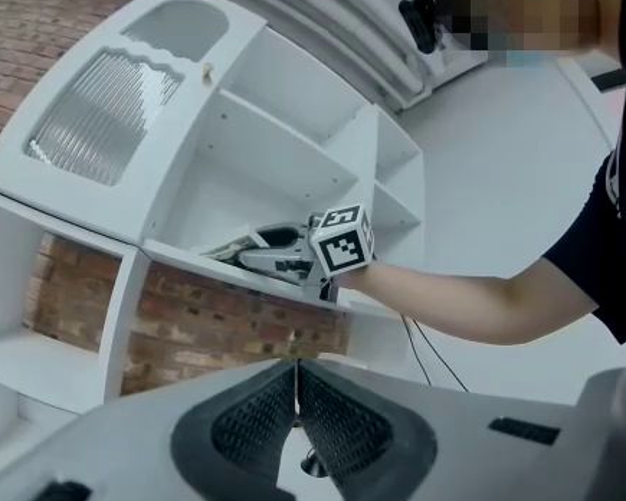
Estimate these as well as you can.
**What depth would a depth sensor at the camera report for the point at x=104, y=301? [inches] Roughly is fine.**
roughly 16 inches

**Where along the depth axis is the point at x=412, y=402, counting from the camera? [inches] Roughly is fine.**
roughly 3 inches

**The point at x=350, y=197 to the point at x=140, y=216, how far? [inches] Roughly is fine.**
roughly 18 inches

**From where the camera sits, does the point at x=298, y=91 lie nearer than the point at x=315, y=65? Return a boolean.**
false

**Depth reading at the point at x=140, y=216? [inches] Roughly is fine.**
roughly 9 inches

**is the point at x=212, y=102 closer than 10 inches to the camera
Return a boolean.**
false

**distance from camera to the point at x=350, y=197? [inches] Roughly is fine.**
roughly 22 inches

